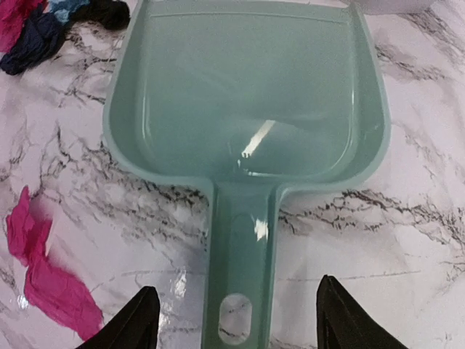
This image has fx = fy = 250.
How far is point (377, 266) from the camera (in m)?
0.12
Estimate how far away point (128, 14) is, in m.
0.14
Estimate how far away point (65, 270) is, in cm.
13.4
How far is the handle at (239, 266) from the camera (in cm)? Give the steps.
Real size ≈ 3.4 cm
Opposite edges: (209, 265), (274, 269)
Size in pixels = √((274 − 209)² + (269 − 265)²) = 65 px
Depth = focal length × real size / size in pixels = 250 × 3.4 / 65 = 13.1 cm
